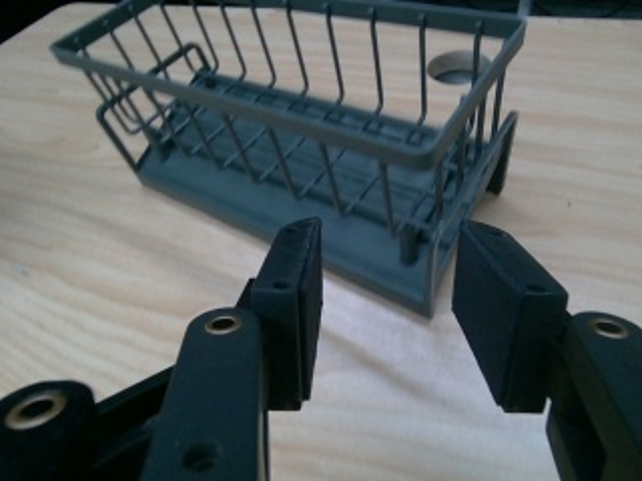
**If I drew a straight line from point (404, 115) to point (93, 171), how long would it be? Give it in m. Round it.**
Roughly 0.24 m.

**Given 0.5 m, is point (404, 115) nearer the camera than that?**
Yes.

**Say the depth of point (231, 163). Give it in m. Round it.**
Roughly 0.28 m.

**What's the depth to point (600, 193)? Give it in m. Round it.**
Roughly 0.23 m.

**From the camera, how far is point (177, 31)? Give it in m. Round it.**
Roughly 0.49 m.

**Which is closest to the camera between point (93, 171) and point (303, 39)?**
Point (93, 171).

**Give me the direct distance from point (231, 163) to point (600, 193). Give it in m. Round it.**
Roughly 0.22 m.

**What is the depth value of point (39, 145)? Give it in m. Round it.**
Roughly 0.39 m.

